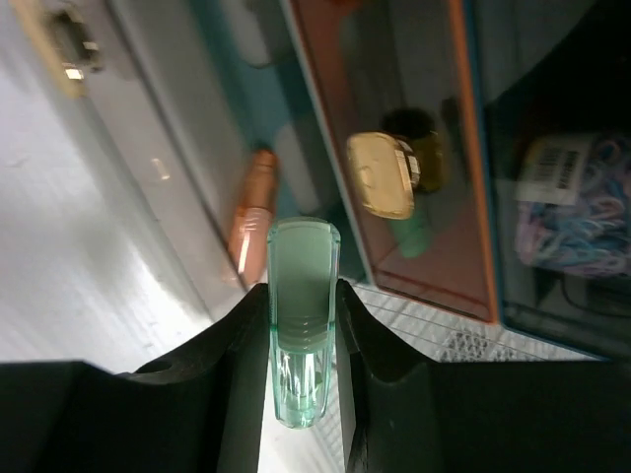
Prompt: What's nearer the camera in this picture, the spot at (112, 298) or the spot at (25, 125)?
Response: The spot at (25, 125)

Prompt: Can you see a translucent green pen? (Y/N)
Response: Y

